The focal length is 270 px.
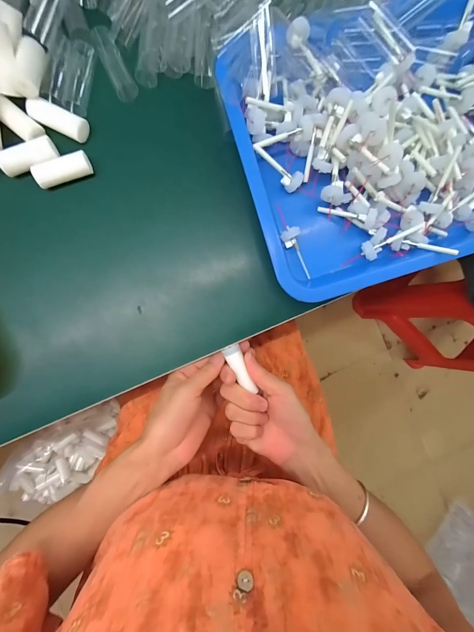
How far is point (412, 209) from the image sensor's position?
10.97 inches

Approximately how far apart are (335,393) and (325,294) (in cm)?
103.9

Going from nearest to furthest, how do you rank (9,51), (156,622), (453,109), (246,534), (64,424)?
(156,622) → (246,534) → (9,51) → (453,109) → (64,424)

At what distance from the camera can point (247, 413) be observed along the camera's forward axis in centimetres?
27.9

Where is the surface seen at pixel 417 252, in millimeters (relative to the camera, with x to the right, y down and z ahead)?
(187, -66, 281)

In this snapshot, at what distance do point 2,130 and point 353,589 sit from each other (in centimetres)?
47.6

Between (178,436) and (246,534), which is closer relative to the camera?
(246,534)

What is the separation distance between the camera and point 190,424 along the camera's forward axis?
0.874 ft

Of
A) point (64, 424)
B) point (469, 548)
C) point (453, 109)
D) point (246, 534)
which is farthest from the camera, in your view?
point (469, 548)

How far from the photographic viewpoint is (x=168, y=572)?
0.617ft

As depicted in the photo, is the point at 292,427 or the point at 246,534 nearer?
the point at 246,534

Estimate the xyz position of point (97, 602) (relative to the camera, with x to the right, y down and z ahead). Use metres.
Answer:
(-0.093, 0.193, 0.183)

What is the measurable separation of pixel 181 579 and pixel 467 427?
167.2 centimetres

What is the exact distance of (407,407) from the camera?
1090mm

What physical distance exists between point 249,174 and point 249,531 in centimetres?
30.6

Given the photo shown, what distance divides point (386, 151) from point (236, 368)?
0.252 meters

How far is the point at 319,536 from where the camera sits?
0.215 metres

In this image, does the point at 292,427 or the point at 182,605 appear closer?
the point at 182,605

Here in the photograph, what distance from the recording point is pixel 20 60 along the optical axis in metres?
0.243

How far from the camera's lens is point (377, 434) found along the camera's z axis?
43.31 inches

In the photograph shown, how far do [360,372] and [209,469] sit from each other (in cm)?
96.0

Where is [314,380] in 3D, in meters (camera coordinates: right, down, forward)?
(0.137, 0.114, 0.484)

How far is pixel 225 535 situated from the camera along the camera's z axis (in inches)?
8.23
